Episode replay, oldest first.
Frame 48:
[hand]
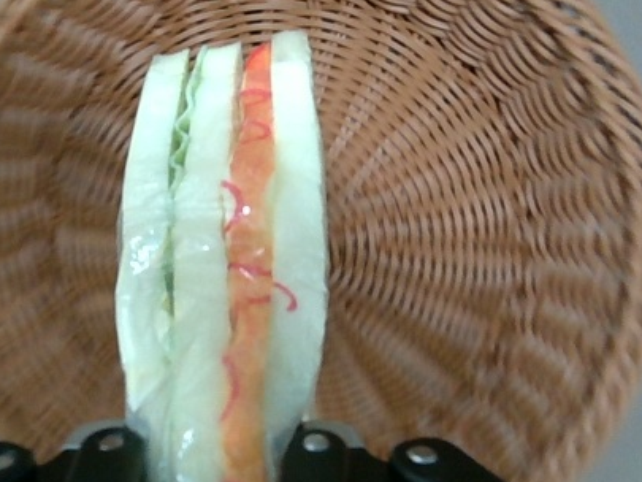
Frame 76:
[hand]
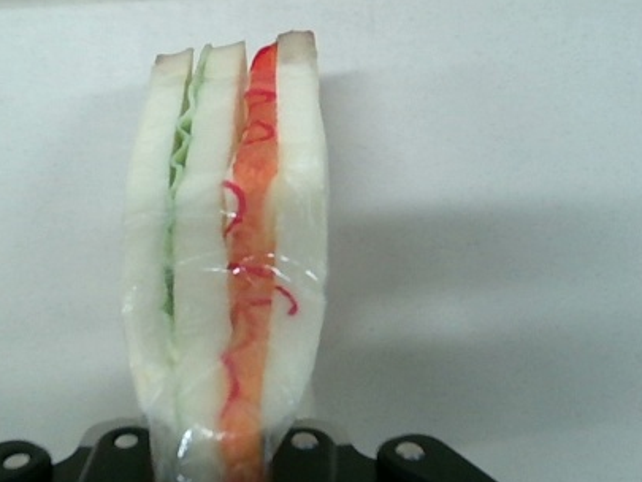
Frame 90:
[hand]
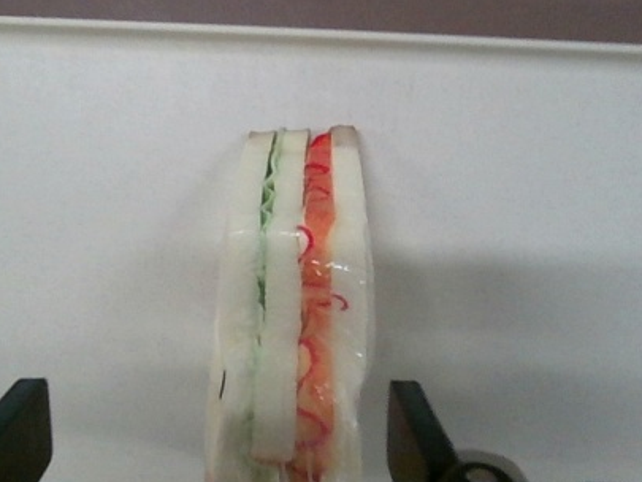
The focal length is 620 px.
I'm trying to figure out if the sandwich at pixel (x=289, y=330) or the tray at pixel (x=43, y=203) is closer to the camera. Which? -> the sandwich
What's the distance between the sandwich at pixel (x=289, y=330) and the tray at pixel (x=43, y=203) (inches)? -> 5.4 inches
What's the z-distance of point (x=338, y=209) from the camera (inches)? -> 8.4 inches
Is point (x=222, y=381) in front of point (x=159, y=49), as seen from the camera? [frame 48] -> yes
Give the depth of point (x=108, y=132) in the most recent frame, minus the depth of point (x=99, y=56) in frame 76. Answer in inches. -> 1.5 inches
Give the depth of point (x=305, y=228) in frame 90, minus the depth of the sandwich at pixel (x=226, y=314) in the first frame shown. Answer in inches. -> 2.9 inches
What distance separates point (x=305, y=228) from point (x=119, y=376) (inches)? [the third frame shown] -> 4.9 inches
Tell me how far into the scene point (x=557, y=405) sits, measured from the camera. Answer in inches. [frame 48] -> 10.3 inches
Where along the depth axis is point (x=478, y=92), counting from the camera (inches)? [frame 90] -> 10.1 inches
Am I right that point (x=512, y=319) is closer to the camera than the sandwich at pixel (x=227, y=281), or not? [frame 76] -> no
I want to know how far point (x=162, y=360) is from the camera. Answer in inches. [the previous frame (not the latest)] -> 5.1 inches
